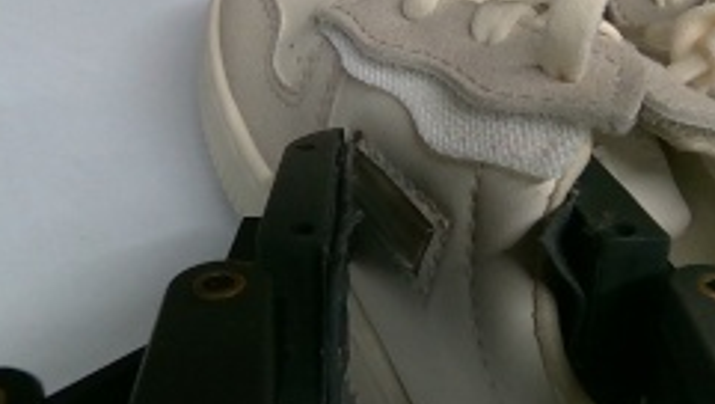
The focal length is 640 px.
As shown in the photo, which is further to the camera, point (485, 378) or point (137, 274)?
point (137, 274)

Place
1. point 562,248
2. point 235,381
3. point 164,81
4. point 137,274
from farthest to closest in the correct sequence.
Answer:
point 164,81 → point 137,274 → point 562,248 → point 235,381

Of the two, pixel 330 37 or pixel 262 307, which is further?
pixel 330 37

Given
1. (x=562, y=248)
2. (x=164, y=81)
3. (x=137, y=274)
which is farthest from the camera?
(x=164, y=81)

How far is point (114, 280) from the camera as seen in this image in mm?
129

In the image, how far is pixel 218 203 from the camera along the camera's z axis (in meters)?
0.142

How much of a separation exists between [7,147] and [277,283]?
9.2cm

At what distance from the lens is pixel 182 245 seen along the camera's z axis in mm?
136

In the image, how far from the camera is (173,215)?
0.139m

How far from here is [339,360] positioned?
0.272 ft

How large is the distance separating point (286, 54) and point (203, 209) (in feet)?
0.133

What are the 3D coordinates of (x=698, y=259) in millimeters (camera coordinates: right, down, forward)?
(53, 9, 98)

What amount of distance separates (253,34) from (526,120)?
0.216 ft

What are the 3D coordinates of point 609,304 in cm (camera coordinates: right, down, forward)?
(3.0, 1.2, 7.6)

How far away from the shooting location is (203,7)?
170mm

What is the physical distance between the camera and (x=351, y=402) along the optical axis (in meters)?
0.112

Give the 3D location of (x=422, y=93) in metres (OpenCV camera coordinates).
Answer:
(0.009, -0.015, 0.091)

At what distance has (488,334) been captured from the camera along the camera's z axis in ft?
0.273

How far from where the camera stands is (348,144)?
9.7 cm

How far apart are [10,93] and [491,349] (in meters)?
0.120

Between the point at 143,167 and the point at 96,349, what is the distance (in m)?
0.040

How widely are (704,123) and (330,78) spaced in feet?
0.180

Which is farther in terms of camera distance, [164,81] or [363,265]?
[164,81]
